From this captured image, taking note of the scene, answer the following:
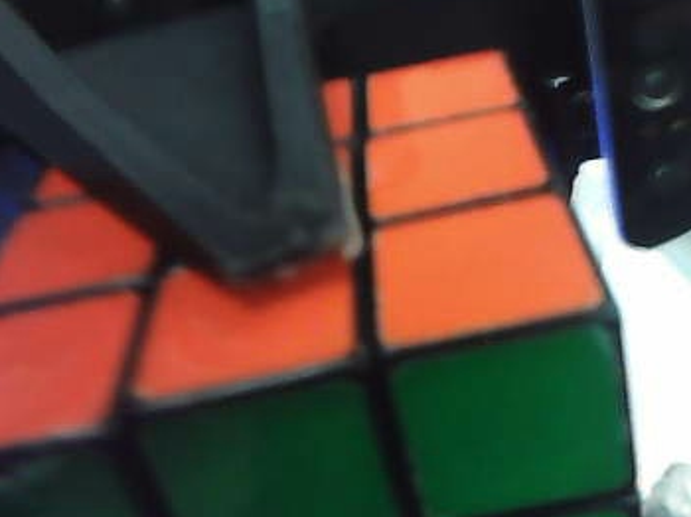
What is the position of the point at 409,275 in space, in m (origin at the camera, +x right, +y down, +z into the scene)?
(0.005, 0.001, 0.073)

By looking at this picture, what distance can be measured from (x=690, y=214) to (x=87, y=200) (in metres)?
0.132

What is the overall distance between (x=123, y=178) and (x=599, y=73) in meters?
0.116

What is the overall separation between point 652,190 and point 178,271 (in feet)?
0.418

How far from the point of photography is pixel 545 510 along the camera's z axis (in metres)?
0.076

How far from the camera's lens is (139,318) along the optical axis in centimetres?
7.8

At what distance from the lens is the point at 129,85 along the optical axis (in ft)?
0.367

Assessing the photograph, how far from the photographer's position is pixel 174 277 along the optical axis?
8.2 cm

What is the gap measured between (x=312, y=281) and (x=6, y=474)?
26 mm

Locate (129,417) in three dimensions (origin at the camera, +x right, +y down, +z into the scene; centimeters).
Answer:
(-1.6, 1.1, 6.8)

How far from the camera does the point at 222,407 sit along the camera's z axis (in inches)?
2.68

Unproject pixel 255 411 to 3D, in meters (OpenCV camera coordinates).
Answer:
(-0.007, 0.011, 0.068)

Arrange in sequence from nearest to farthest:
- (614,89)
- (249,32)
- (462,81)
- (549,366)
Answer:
(549,366), (462,81), (249,32), (614,89)

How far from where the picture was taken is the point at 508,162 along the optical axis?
84 millimetres

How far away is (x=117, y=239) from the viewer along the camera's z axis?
0.293 ft

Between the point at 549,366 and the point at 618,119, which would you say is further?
the point at 618,119

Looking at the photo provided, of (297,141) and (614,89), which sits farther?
(614,89)

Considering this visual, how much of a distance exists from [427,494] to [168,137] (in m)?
0.047

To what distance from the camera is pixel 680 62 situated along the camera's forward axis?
171 millimetres

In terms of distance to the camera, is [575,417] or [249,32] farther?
[249,32]

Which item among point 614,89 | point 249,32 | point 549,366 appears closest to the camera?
point 549,366

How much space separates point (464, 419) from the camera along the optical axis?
7.0 cm

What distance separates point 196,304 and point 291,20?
3.9 cm
